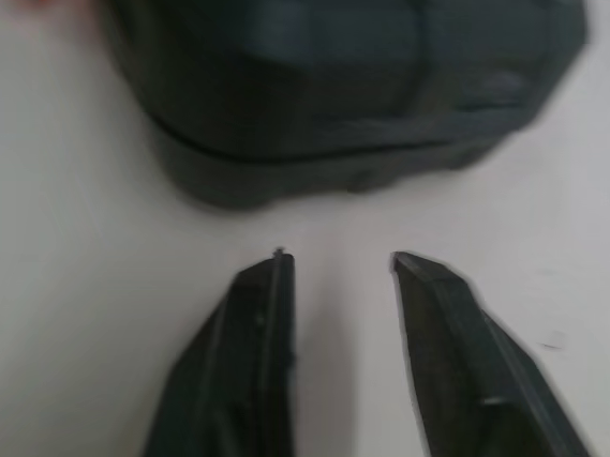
nearer to lens (the point at <542, 81> / the point at <189, 130>): point at <189, 130>
nearer to lens (the point at <462, 352> / the point at <279, 67>): point at <462, 352>
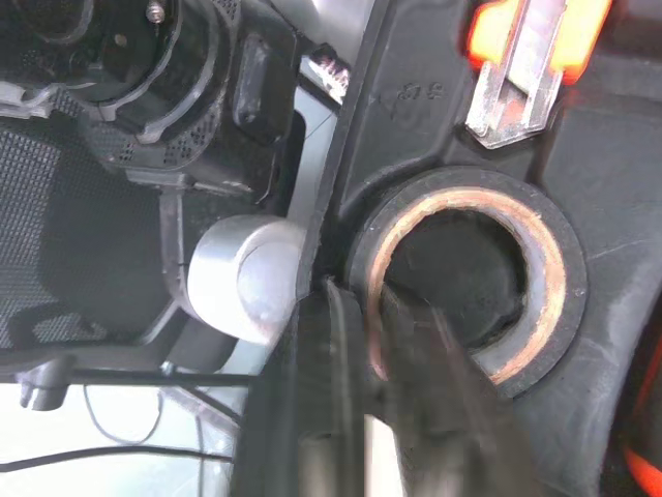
nearer to lens (the point at <419, 392> / the point at <658, 191>): point at <419, 392>
